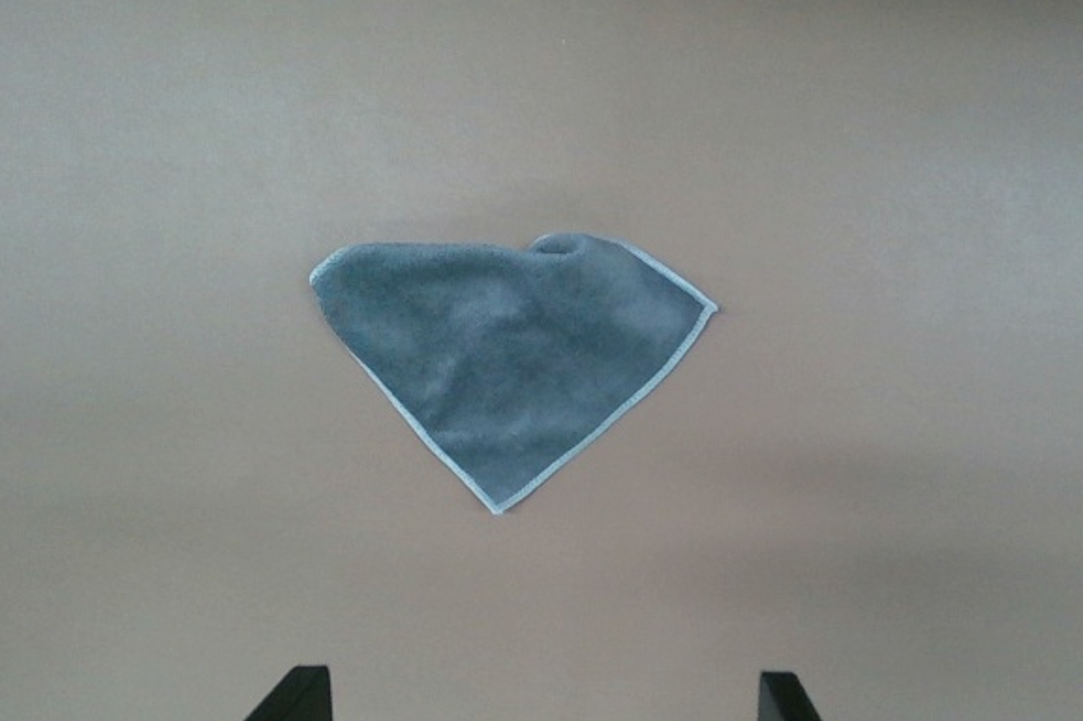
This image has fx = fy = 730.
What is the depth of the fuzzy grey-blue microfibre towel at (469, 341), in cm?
56.2
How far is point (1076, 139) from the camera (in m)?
0.530
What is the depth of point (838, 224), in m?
0.543
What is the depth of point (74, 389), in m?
0.566
